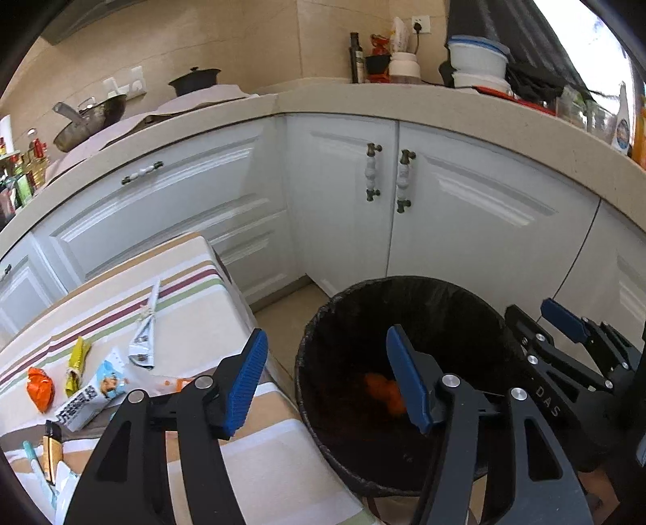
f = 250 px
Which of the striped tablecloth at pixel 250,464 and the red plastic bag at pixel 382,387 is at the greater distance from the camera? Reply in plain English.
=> Of the two, the striped tablecloth at pixel 250,464 and the red plastic bag at pixel 382,387, the farther is the red plastic bag.
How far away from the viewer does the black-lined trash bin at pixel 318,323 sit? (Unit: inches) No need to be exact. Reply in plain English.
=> The black-lined trash bin at pixel 318,323 is at a depth of 11 in.
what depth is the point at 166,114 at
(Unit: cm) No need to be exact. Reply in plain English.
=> Seen from the camera, the point at 166,114 lies at a depth of 44 cm.
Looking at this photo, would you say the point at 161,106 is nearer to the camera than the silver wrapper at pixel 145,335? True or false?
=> false
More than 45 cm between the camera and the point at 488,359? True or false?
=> false
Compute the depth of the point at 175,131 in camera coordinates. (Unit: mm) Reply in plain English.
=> The point at 175,131 sits 443 mm from the camera.
